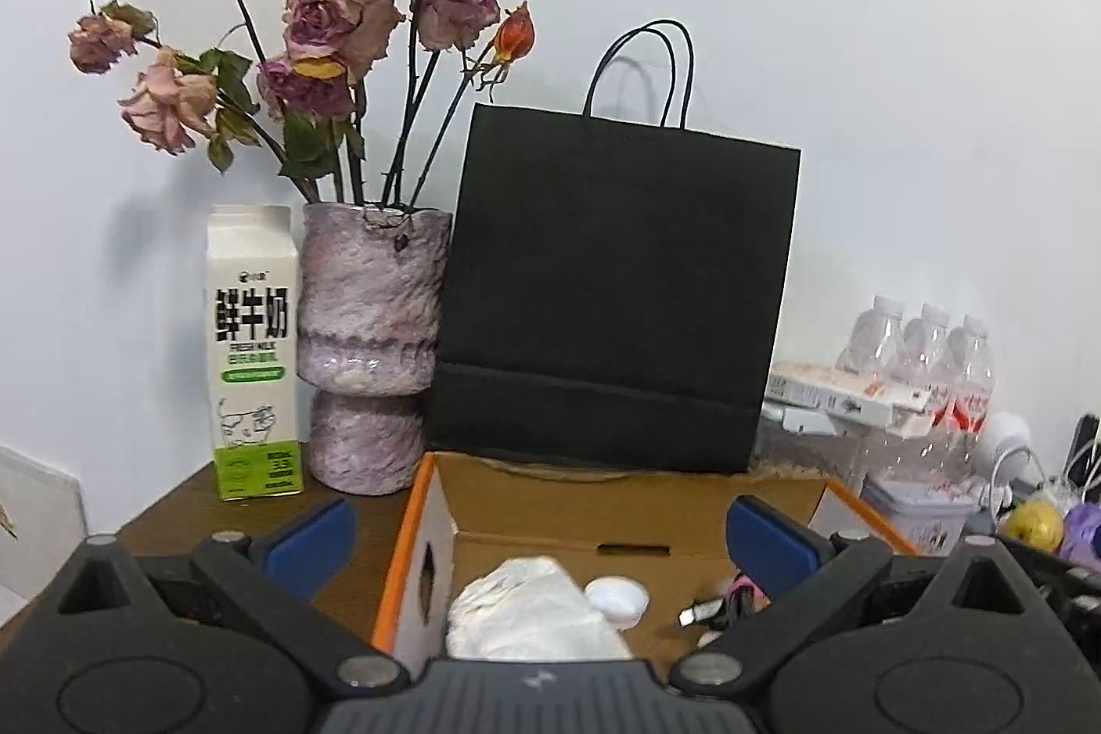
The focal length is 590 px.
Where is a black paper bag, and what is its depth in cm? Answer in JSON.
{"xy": [614, 304], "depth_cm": 42.6}
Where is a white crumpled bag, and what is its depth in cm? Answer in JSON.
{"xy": [536, 609], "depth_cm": 27.6}
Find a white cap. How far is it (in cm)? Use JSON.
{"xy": [617, 601], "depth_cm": 34.1}
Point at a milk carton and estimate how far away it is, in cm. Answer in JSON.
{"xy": [254, 351], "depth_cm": 40.5}
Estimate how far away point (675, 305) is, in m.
0.421
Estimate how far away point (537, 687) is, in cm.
5.6
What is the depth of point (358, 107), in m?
0.358
